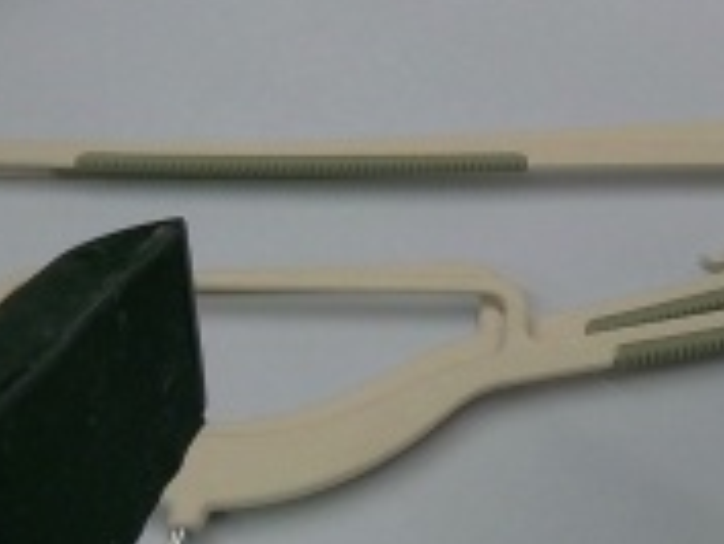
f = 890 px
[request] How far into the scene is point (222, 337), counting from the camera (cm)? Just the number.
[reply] 26.0
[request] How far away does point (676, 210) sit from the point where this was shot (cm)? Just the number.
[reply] 26.3
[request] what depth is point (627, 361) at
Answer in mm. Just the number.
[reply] 227
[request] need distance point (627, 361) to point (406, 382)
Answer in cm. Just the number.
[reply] 5.8
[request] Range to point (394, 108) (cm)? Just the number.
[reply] 31.6
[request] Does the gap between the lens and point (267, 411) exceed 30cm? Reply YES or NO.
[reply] NO.
